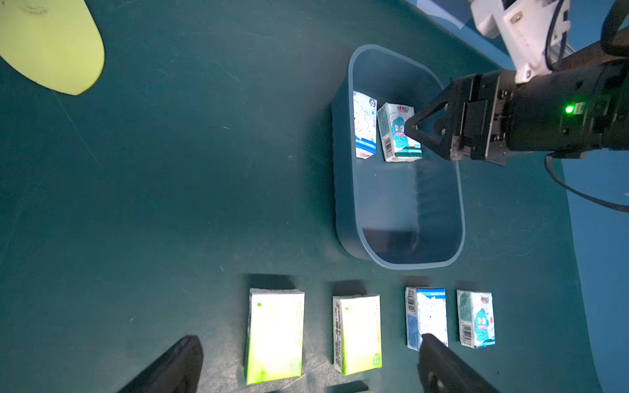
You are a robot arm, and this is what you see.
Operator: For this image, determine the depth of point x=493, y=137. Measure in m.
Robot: 0.184 metres.
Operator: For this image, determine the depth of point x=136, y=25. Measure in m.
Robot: 0.217 metres.
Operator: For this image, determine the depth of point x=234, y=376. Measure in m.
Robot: 0.208 metres.
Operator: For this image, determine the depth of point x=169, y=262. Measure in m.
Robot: 0.201 metres.
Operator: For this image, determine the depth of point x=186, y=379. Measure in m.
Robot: 0.081 metres.
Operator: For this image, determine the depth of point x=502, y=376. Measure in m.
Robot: 0.358 metres.
